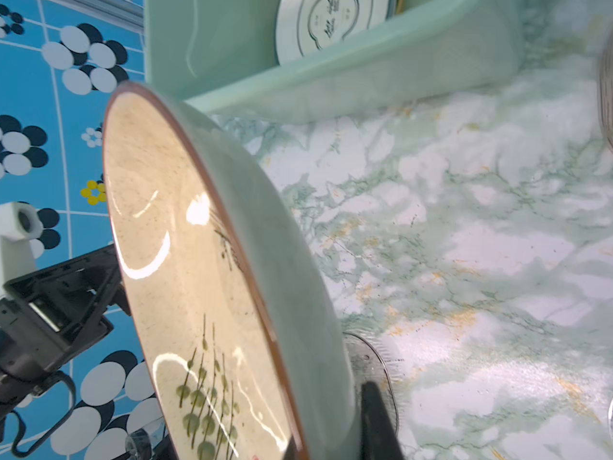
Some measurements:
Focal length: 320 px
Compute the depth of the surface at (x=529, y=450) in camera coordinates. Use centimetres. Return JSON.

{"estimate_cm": 29.6}

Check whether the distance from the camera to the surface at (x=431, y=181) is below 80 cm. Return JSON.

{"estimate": true}

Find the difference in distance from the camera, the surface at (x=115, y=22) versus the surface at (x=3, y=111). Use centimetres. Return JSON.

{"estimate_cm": 11.9}

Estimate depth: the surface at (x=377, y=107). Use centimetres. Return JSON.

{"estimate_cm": 37.7}

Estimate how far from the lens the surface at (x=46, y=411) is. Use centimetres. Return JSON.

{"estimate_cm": 65.2}

